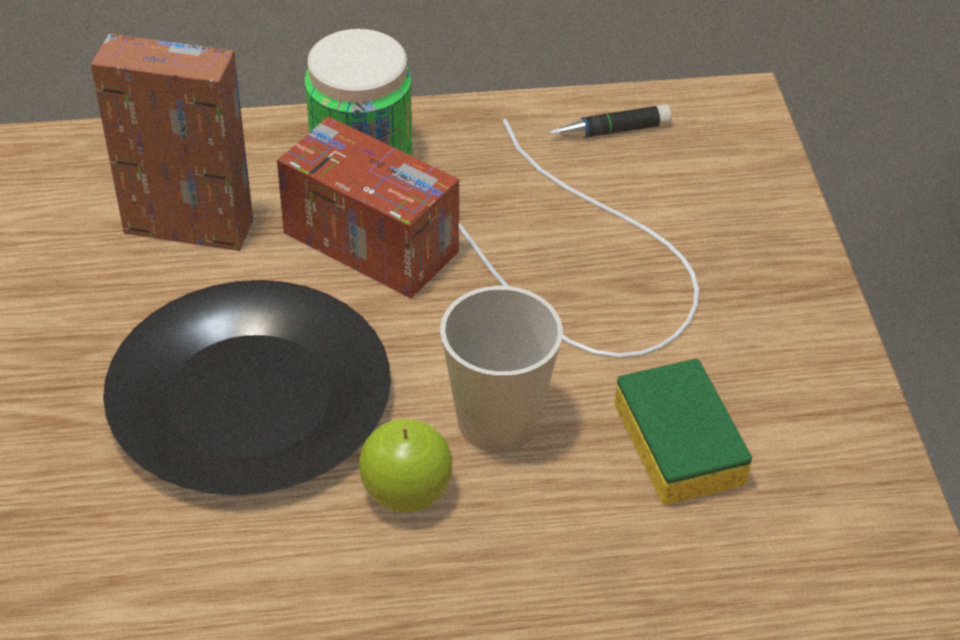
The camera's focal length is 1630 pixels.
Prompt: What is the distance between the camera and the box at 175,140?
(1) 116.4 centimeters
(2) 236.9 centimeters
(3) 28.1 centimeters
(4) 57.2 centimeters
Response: (1)

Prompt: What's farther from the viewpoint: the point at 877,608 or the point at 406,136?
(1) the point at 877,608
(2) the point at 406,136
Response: (2)

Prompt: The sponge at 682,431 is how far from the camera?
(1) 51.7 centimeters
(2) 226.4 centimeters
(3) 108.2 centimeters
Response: (3)

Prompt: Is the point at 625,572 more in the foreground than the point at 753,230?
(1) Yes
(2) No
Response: (1)

